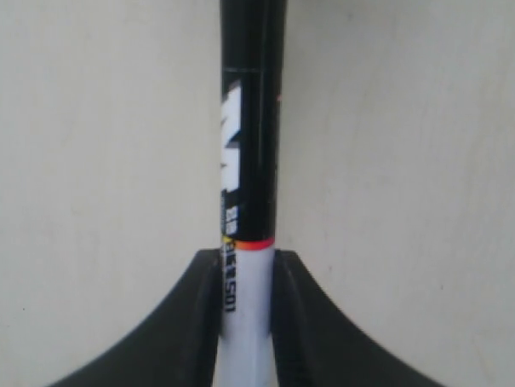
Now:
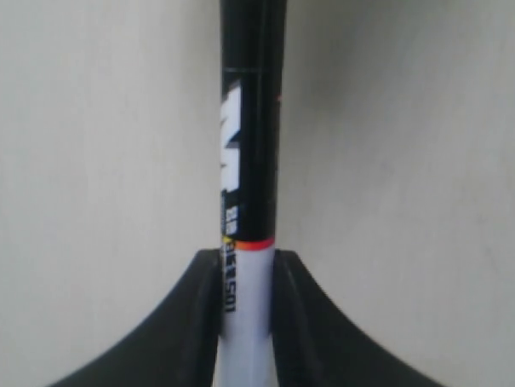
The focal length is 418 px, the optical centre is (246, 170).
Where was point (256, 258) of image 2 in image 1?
moved
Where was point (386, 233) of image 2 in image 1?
out of view
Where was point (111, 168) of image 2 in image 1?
out of view
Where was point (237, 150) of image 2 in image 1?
moved
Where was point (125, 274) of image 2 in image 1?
out of view
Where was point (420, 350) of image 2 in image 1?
out of view
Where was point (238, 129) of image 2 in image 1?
moved
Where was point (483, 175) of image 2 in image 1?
out of view
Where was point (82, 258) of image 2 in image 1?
out of view
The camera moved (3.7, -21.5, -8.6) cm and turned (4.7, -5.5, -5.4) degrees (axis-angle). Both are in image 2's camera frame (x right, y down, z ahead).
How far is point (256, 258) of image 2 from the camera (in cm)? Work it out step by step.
Match in image 1: it moved, so can't triangulate
Depth by eye ≈ 9.5 cm
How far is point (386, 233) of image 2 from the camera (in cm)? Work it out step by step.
Match in image 1: out of view, so can't triangulate
Depth by eye ≈ 12.6 cm
